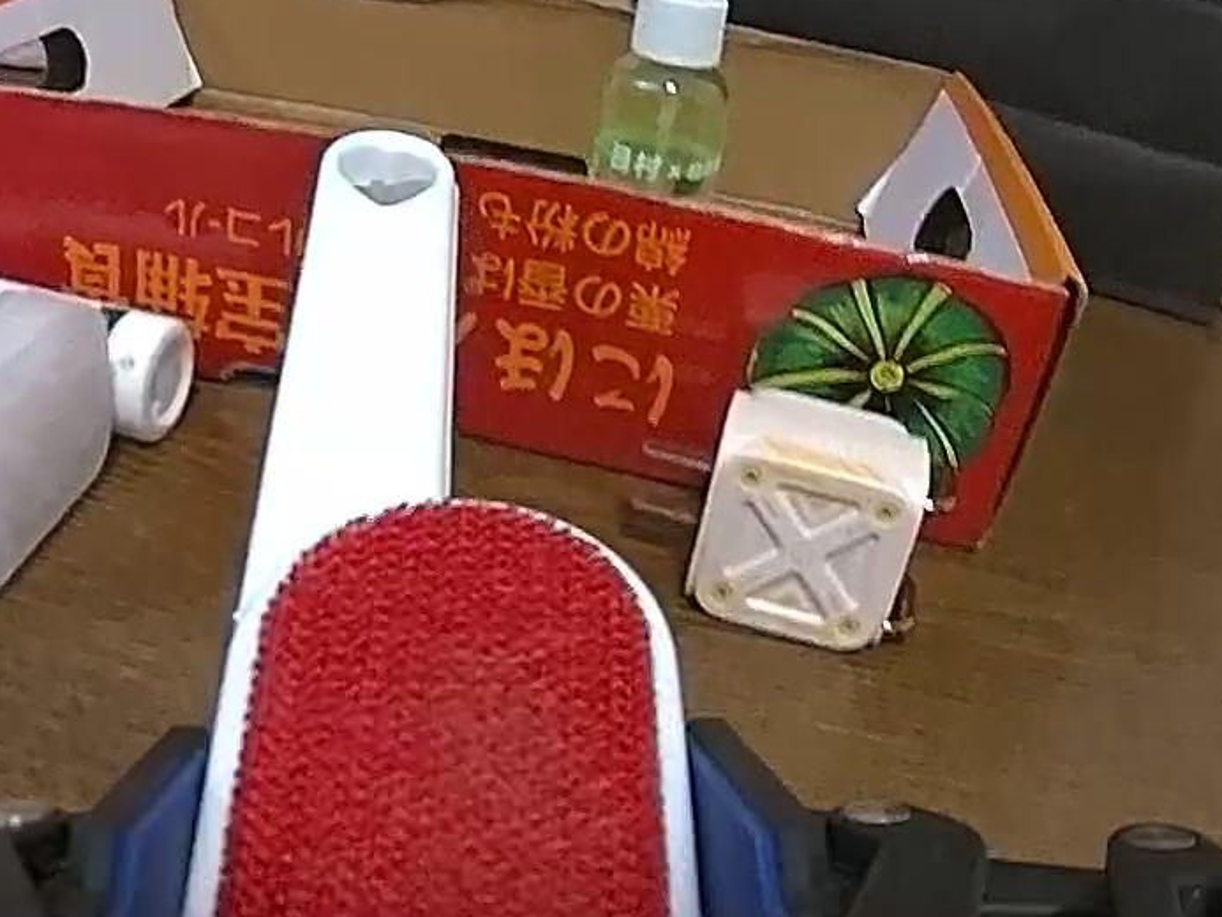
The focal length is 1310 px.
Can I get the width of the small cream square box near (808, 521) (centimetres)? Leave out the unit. 4.3
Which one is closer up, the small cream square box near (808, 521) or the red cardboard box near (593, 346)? small cream square box
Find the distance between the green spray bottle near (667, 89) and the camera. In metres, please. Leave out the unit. 0.312
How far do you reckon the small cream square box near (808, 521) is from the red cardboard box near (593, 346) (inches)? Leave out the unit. 2.8
